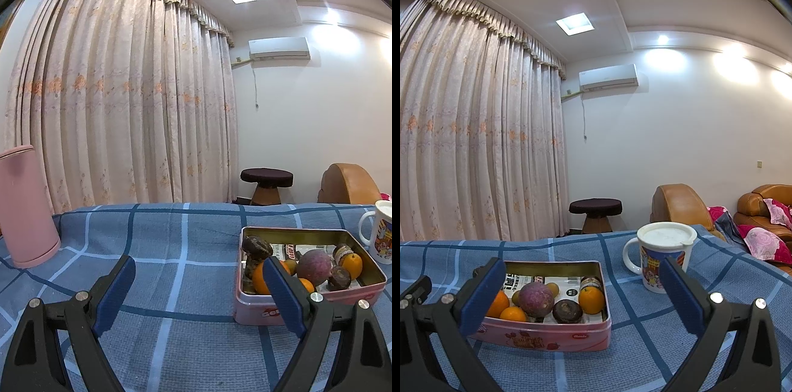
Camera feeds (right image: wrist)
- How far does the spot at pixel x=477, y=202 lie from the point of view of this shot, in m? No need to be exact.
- Close to 1.2 meters.
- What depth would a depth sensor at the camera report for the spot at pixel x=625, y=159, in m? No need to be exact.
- That's 2.4 meters.
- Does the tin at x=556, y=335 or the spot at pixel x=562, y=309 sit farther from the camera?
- the spot at pixel x=562, y=309
